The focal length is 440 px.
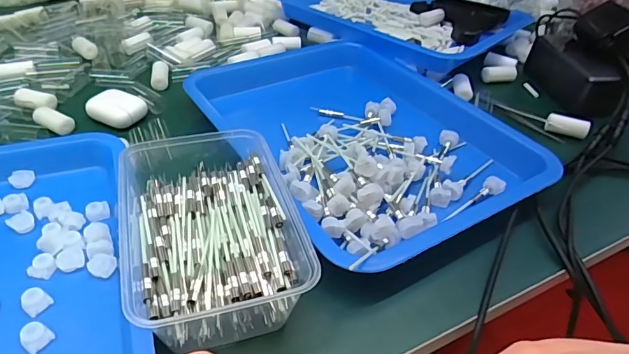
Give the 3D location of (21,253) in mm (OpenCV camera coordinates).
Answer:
(-226, 59, 326)

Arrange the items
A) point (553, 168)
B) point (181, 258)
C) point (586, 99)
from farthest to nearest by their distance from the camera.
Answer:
1. point (586, 99)
2. point (553, 168)
3. point (181, 258)

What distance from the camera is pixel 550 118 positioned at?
1.709 ft

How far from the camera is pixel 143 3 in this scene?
70.8 centimetres

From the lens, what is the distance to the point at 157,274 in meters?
0.281

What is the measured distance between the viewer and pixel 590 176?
47.1cm

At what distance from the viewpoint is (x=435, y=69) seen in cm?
57.3

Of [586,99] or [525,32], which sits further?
[525,32]

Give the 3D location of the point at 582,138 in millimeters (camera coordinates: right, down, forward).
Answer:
(293, -42, 504)

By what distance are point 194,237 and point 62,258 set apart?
0.103m

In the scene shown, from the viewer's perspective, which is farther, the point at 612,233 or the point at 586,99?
the point at 586,99

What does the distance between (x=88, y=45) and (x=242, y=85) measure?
0.196 metres

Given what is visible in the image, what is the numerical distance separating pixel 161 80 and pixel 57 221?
0.793 feet

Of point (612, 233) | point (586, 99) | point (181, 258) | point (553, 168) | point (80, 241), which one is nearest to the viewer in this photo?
point (181, 258)

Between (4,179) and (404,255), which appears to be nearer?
(404,255)

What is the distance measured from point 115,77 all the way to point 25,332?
351 mm

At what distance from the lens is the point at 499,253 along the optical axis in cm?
35.9

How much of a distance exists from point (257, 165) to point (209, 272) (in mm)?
97

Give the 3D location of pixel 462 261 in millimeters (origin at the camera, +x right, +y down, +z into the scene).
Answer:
(117, 68, 360)

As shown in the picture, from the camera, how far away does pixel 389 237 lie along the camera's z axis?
34.9cm

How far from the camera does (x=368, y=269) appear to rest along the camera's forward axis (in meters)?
0.310

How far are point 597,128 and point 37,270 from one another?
1.789 feet

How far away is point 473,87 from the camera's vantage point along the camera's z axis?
56.7cm
